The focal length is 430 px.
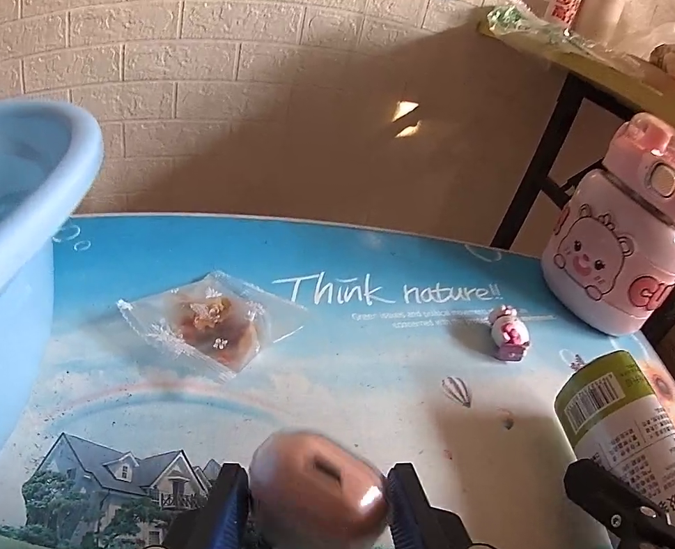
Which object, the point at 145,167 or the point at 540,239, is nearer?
the point at 145,167

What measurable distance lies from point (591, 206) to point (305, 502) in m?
0.27

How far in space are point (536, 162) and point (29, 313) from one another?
2.691 feet

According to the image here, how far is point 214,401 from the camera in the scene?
6.44 inches

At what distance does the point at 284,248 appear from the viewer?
0.27m

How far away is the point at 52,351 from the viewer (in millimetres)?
164

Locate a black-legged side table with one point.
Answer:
(667, 94)

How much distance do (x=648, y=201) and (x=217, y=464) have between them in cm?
29.5

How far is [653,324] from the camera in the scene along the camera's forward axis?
0.46 meters

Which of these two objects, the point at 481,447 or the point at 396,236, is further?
the point at 396,236

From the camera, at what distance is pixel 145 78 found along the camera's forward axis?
641 millimetres

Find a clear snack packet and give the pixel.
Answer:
[211, 317]

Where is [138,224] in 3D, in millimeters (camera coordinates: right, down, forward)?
(-129, -38, 261)

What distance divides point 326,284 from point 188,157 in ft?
2.03

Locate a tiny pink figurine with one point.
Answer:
(508, 331)

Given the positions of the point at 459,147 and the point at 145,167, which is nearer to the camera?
the point at 145,167

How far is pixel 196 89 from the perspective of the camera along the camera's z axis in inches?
26.59

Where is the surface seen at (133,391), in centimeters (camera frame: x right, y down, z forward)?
(-8.5, 4.6, 15.8)

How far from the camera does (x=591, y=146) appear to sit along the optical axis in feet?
2.30

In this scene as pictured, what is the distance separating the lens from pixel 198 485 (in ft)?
0.43

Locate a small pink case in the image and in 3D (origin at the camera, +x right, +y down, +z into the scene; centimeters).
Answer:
(312, 492), at (-0.6, 5.1, 9.2)
